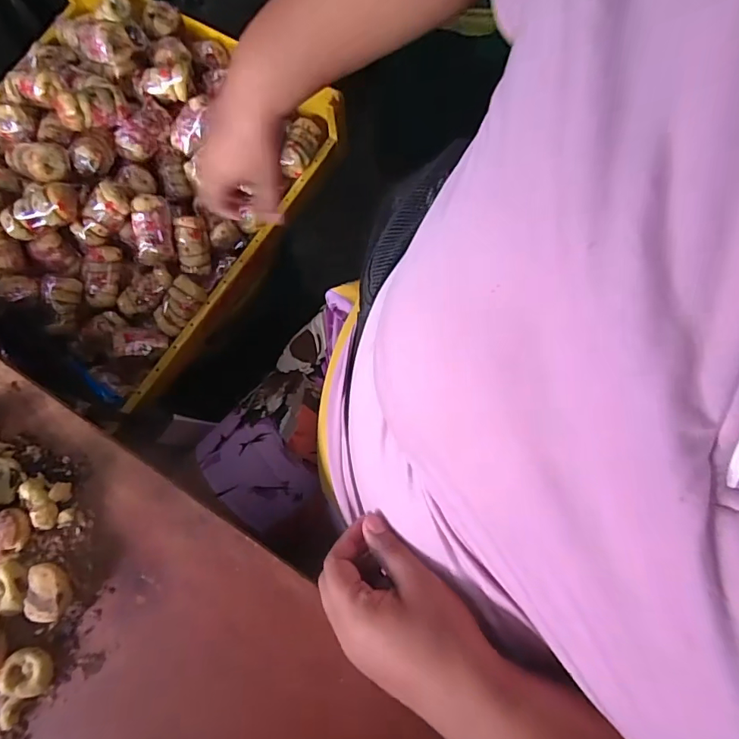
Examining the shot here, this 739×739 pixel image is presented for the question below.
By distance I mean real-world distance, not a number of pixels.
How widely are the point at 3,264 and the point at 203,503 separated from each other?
0.369 metres

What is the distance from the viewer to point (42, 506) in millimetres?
348

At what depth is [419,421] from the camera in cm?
24.7

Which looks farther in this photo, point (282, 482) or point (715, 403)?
point (282, 482)

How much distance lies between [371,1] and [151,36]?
1.408ft

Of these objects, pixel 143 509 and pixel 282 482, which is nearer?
pixel 143 509

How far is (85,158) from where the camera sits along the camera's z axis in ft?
1.735

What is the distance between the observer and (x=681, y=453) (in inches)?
6.24

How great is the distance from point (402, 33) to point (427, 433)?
30.1cm

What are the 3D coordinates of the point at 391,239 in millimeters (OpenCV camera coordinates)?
(17, -114, 424)

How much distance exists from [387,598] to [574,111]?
266 millimetres

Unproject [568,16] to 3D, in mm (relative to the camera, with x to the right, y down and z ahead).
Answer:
(61, -110, 157)

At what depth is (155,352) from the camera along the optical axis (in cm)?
55.6

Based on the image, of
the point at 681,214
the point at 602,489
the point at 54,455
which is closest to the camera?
the point at 681,214

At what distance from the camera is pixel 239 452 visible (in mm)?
491

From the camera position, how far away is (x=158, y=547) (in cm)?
36.4

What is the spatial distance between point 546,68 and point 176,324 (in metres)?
0.490

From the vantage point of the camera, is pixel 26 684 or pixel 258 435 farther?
pixel 258 435

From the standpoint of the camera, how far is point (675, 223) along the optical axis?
14.6 cm

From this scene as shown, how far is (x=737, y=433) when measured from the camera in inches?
6.19

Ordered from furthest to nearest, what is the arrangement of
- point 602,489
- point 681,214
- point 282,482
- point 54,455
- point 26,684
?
point 282,482, point 54,455, point 26,684, point 602,489, point 681,214

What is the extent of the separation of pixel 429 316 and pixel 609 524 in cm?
11.4

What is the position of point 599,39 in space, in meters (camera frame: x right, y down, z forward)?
(0.065, -0.095, 0.146)
